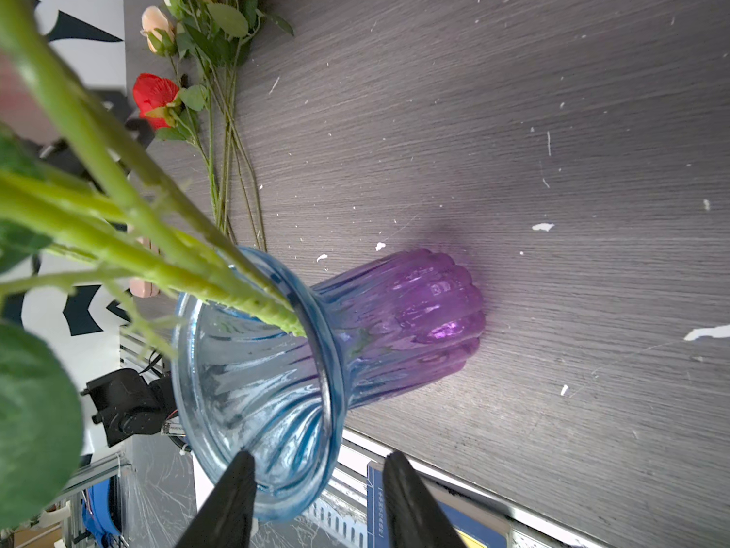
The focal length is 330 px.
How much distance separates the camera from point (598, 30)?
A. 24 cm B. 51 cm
A. 24 cm
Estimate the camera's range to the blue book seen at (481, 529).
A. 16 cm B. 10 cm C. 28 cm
C. 28 cm
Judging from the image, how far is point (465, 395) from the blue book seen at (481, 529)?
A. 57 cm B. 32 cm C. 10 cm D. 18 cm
C. 10 cm
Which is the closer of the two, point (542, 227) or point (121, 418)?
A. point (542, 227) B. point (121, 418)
A. point (542, 227)
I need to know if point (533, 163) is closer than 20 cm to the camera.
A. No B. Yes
A. No
